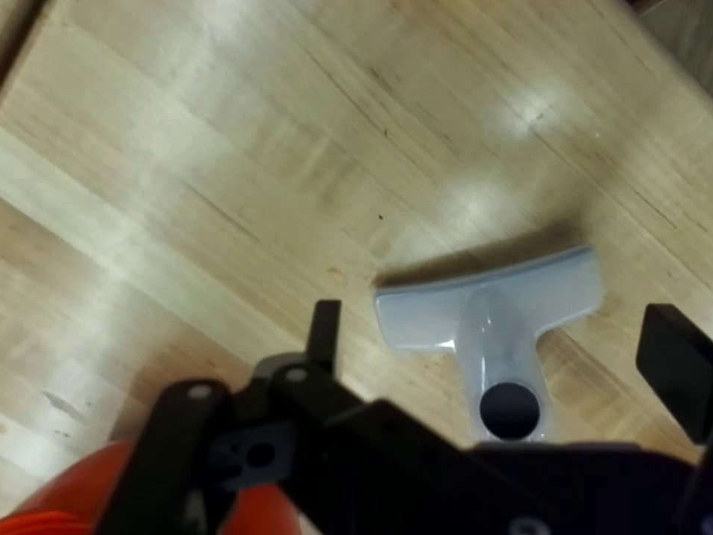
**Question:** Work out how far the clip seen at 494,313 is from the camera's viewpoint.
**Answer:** Approx. 210 millimetres.

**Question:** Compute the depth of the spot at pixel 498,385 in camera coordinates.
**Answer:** Approx. 198 millimetres.

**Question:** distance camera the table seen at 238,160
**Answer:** Approx. 215 millimetres.

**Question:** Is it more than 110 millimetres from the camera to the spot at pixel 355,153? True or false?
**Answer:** True.

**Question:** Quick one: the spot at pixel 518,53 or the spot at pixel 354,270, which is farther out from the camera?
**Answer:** The spot at pixel 354,270.

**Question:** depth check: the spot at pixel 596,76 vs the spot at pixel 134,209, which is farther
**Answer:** The spot at pixel 134,209.

